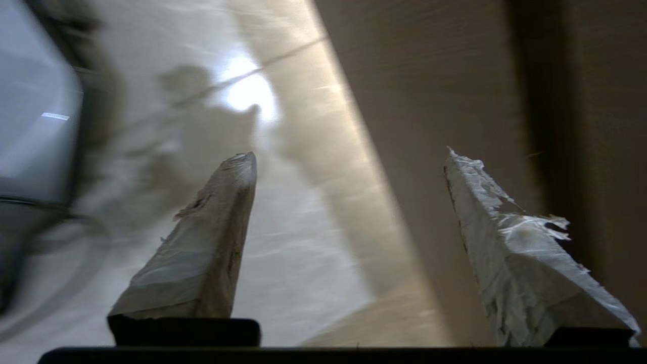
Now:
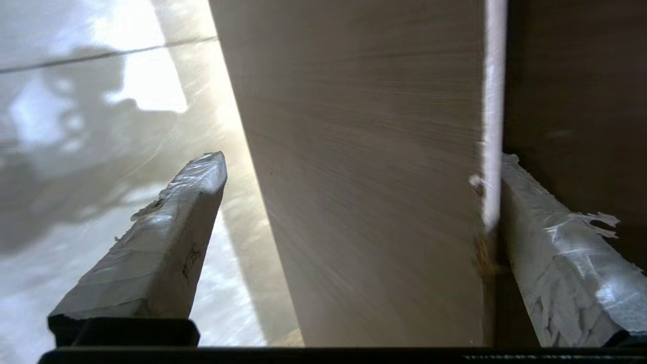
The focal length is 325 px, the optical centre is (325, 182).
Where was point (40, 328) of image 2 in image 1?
hidden
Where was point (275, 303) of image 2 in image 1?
[373, 266]
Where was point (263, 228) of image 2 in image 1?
[353, 203]
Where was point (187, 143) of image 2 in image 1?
[283, 144]
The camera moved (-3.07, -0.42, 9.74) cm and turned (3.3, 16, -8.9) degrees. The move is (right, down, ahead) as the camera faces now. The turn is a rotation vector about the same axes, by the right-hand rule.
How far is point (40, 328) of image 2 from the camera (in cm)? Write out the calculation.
Same point in image 1: hidden, so can't triangulate
Depth ≈ 48.3 cm
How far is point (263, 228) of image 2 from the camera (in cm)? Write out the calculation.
Same point in image 1: (353, 203)
Lens distortion: small
Without the rotation = (353, 203) rotated by (-3.3, -16, 8.9) degrees = (256, 219)
Parallax in y = 219 − 228 = -9 px, too small to triangulate
Depth ≈ 59.8 cm
